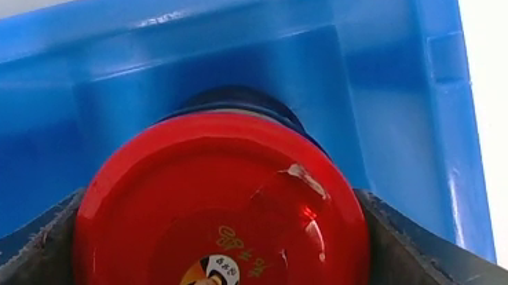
> Fingertips: closer than 3 inches to the red-lidded jar? True or false?
True.
> Fingertips: closer than 2 inches to the blue plastic tray located at (11,106)? True or false?
False.
